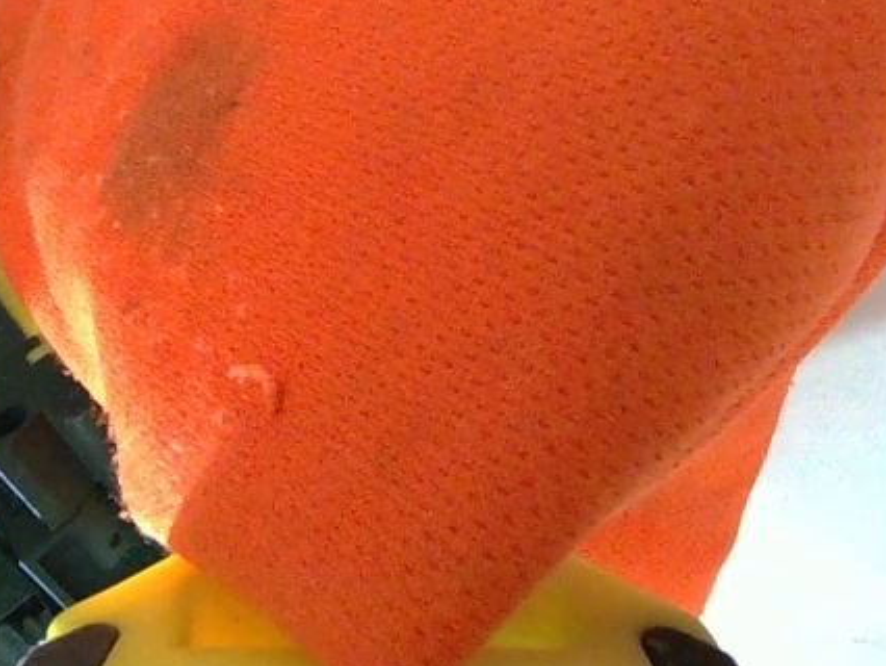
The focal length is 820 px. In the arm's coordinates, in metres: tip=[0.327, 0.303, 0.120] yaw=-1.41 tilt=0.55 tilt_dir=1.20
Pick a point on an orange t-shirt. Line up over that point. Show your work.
Orange t-shirt: pixel (458, 109)
Spot straight below the gripper: (595, 316)
Error right in the picture: about 0.014 m (measured in the arm's xy plane; from this camera angle, the point appears left of the landing spot)
Error up in the picture: about 0.049 m
Picture right, in the arm's axes = (cos(yaw), sin(yaw)) = (cos(-1.41), sin(-1.41)) = (0.160, -0.987)
Picture up, in the arm's axes = (-sin(yaw), cos(yaw)) = (0.987, 0.160)
Move = error right * picture right + error up * picture up = 0.014 * (0.160, -0.987) + 0.049 * (0.987, 0.160) = (0.051, -0.006) m
Goal = tip + move = (0.327, 0.303) + (0.051, -0.006) = (0.378, 0.297) m
Length of the move = sqrt(0.051^2 + (-0.006)^2) = 0.051 m
Already lined up (within 0.02 m)? 0.051 >= 0.02, so no
